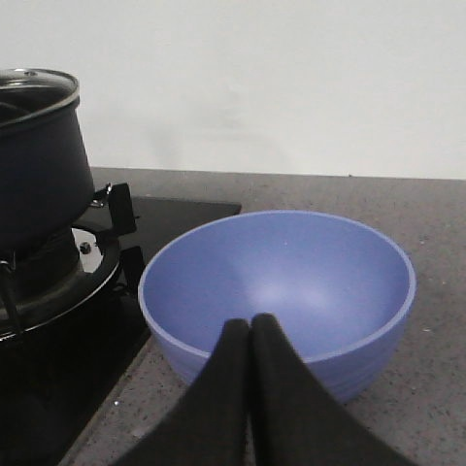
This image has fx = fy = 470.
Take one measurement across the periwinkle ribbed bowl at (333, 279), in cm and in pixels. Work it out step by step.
Real size ≈ 13.7 cm
Opposite edges: (140, 283), (406, 316)
Size in pixels = sqrt((406 - 140)^2 + (316 - 283)^2) = 268 px
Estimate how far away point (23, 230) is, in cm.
31.6
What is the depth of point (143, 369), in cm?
30.4
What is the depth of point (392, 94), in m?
0.522
